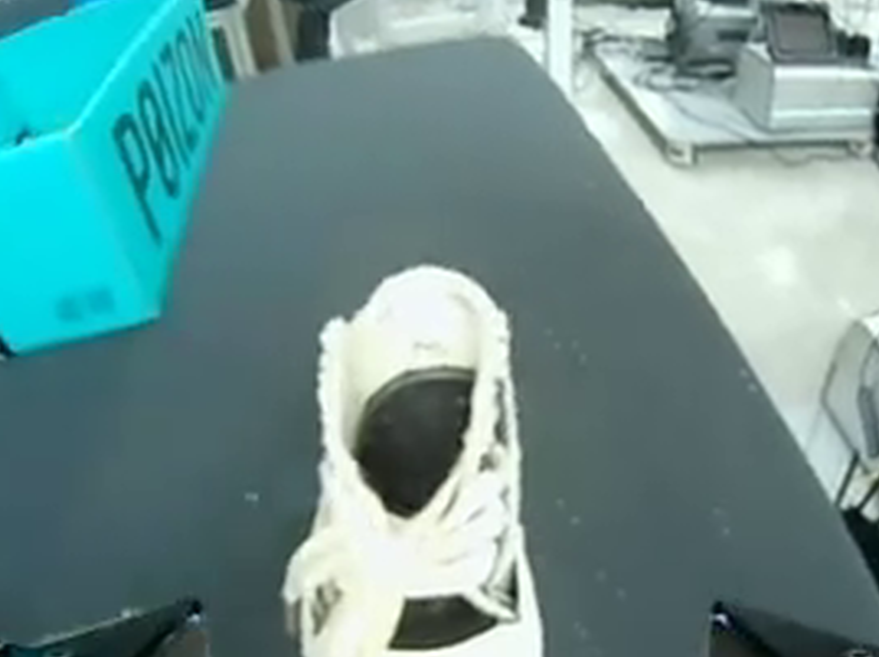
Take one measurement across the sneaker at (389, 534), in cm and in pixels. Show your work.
True size ≈ 8.1 cm
Opposite edges: (302, 544), (520, 520)
Size in pixels = √((520 − 302)² + (544 − 520)²) = 219 px
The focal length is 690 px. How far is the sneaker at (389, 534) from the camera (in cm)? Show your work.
Depth = focal length × true size / size in pixels = 690 × 8.1 / 219 = 25.5 cm
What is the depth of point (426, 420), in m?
0.285
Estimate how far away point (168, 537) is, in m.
0.339
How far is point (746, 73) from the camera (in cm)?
183.3
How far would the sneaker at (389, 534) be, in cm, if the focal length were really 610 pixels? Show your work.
Depth = focal length × true size / size in pixels = 610 × 8.1 / 219 = 22.6 cm
